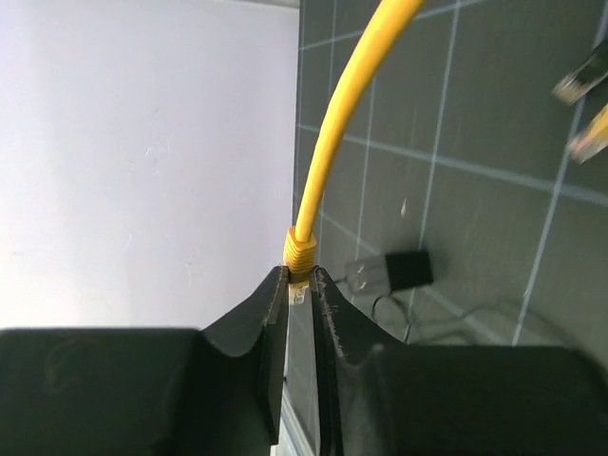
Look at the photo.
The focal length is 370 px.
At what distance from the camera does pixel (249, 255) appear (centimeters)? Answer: Approx. 67.7 cm
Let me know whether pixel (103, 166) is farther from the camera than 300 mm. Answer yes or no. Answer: Yes
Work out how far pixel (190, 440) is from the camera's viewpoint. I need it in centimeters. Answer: Approx. 4.0 cm
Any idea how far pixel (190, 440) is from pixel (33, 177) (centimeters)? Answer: Approx. 62.0 cm
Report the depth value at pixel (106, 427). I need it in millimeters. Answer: Approx. 29 mm
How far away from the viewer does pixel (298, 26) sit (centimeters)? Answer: Approx. 58.3 cm
